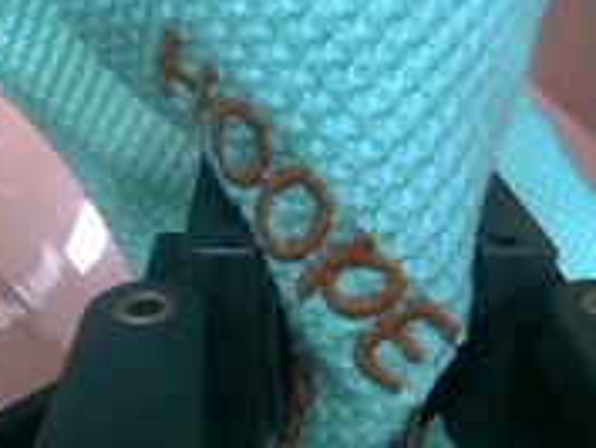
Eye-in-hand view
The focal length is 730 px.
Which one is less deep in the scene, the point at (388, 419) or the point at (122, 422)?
the point at (122, 422)

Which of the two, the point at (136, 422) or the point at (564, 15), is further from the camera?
the point at (564, 15)

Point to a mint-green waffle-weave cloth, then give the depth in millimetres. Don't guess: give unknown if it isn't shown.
(314, 18), 72 millimetres

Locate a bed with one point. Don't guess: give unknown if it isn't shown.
unknown

